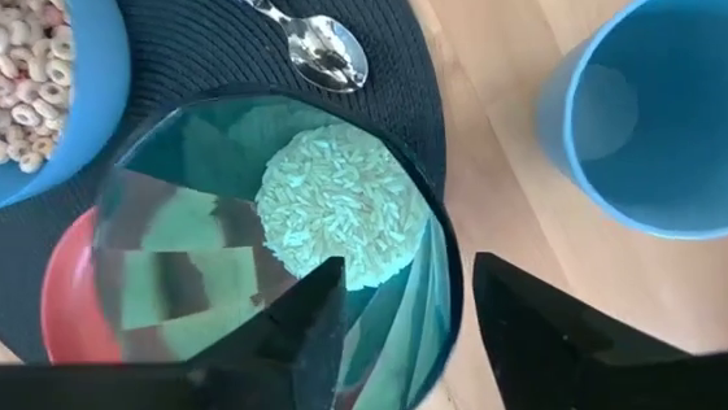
Distance of the blue cup located at (x=662, y=107) relative to pixel (x=47, y=44)?
32.9 cm

Distance of pixel (x=550, y=218) relative to pixel (x=662, y=297)?
7.4 cm

Distance of pixel (x=549, y=212) relative to pixel (x=113, y=40)?
24.6 cm

Distance of pixel (x=650, y=199) relative to pixel (x=127, y=104)?
28.0 cm

